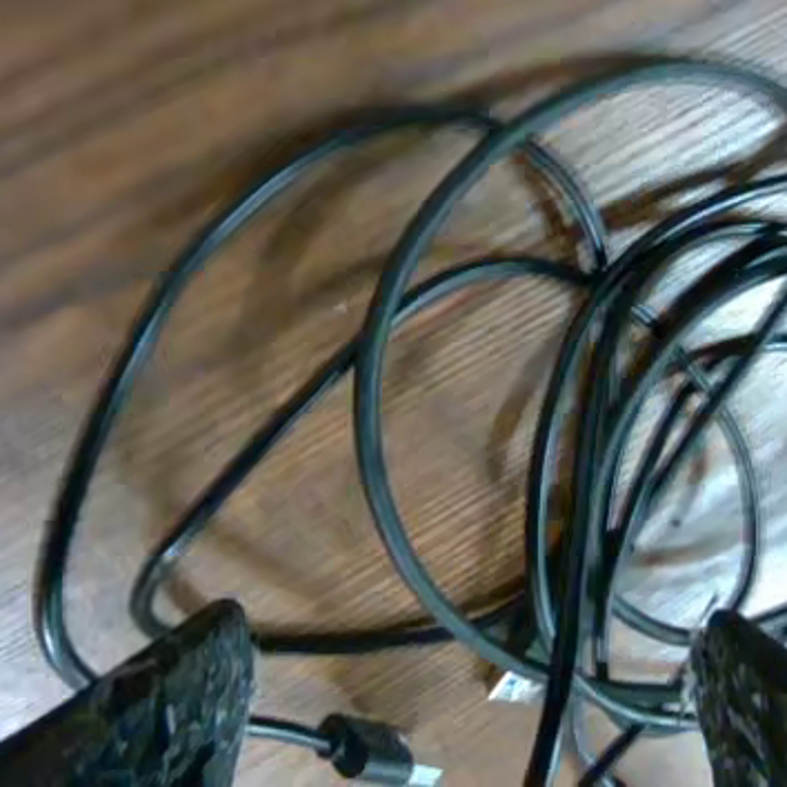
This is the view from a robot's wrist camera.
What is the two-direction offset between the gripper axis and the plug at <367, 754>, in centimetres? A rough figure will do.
2 cm left / 6 cm down

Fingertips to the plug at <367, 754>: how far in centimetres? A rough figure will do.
7 cm

